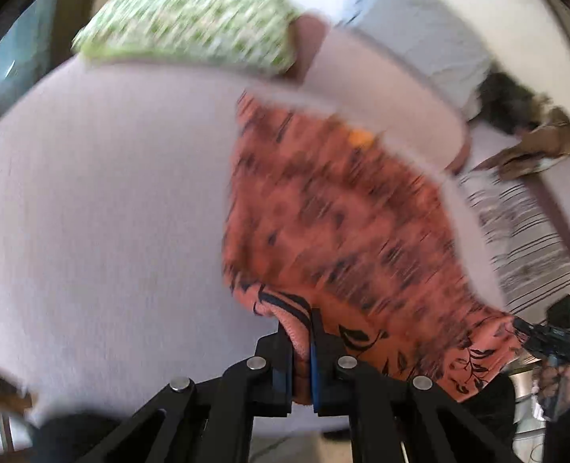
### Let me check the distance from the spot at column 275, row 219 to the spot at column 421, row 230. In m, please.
0.312 m

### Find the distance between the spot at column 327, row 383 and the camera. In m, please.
0.068 m

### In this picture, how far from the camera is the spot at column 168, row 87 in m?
0.345 m

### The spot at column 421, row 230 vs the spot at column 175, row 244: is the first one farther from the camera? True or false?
True

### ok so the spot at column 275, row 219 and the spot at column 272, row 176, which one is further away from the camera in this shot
The spot at column 272, row 176

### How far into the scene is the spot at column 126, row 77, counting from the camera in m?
0.314 m

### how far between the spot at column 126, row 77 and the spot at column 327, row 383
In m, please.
0.522 m

